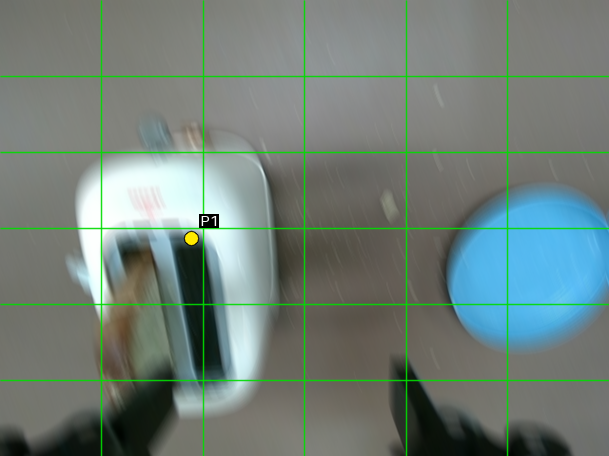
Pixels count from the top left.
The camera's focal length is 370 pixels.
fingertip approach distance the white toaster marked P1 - 14.6 cm
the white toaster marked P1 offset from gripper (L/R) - left by 8.6 cm
